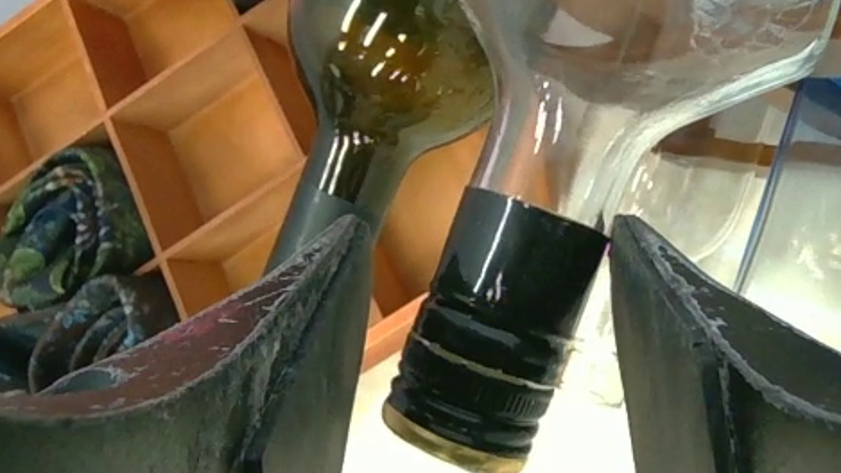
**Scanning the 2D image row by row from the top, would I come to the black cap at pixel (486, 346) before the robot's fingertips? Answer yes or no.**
no

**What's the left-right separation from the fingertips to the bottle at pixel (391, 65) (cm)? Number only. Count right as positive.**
-3.0

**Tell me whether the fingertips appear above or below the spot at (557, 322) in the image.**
above

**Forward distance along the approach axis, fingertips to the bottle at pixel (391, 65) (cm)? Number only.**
7.4

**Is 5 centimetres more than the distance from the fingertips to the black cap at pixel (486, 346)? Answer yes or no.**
yes

